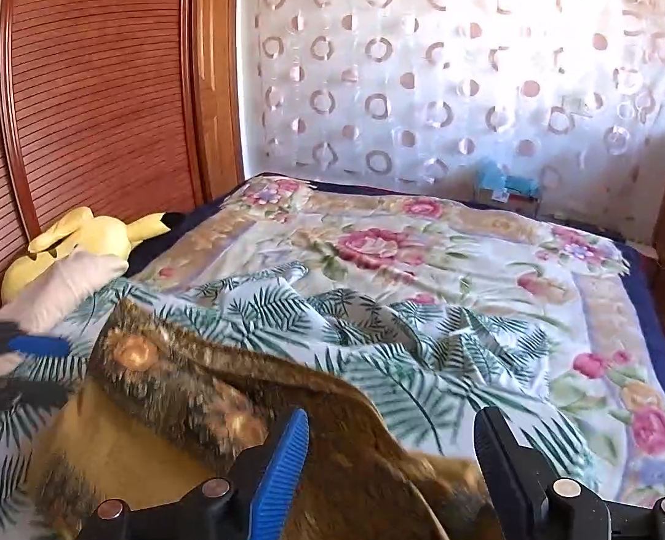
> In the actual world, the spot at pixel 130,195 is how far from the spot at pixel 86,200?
163 mm.
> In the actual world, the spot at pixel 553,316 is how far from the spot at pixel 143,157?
1206 mm.
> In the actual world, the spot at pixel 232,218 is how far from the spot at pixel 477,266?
761 mm.
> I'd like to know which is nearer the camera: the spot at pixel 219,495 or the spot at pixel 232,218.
The spot at pixel 219,495.
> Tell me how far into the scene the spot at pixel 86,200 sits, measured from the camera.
872 mm.
